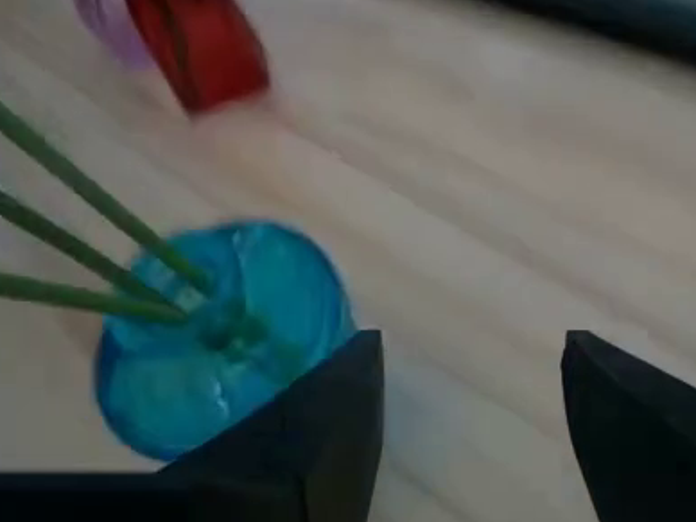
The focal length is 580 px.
Q1. Which object lies further away from the lens, the spot at pixel 454,196 or the spot at pixel 521,293?
A1. The spot at pixel 454,196.

Q2. Which object lies further away from the lens, the spot at pixel 533,352 or the spot at pixel 261,295?
A2. The spot at pixel 533,352.

Q3. Which object lies further away from the lens, the spot at pixel 277,443 or the spot at pixel 537,436?
A3. The spot at pixel 537,436.

Q4. How far off is the spot at pixel 652,307 from whoever took this picture?
A4. About 19.9 centimetres.

